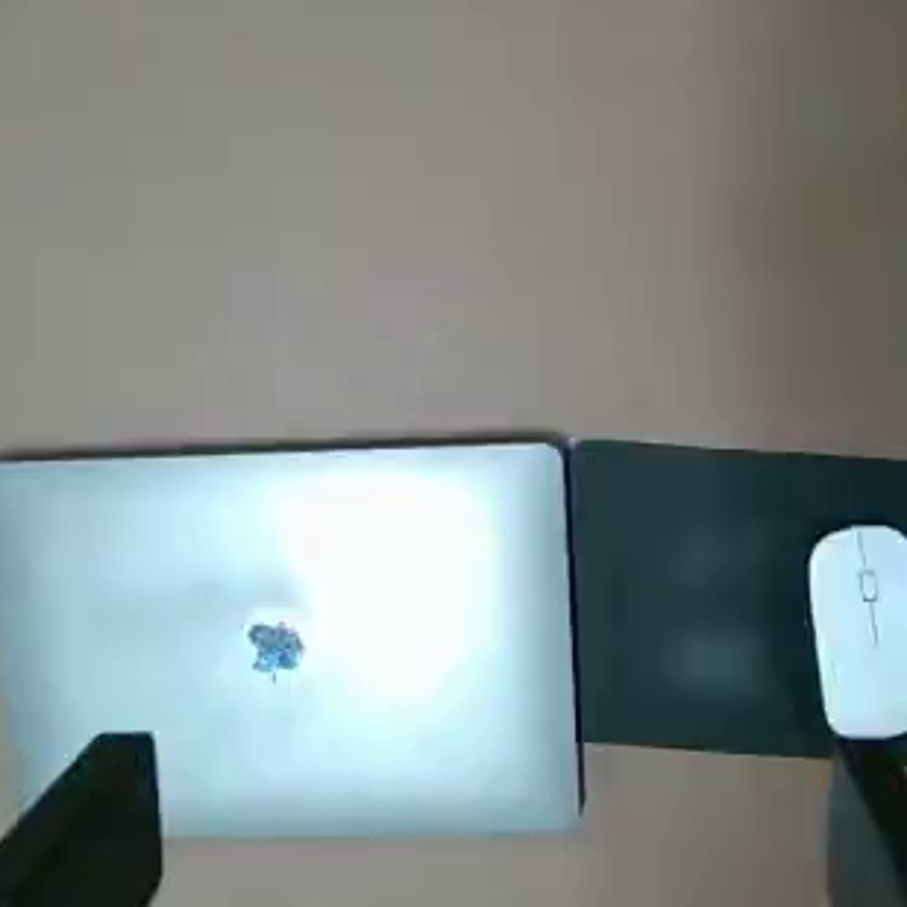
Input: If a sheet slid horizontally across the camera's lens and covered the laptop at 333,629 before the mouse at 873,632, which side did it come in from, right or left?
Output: left
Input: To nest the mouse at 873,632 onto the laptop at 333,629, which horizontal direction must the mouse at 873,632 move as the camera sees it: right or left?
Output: left
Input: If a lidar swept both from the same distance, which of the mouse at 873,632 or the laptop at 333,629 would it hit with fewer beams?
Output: the mouse
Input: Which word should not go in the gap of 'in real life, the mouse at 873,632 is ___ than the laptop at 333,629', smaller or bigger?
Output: bigger
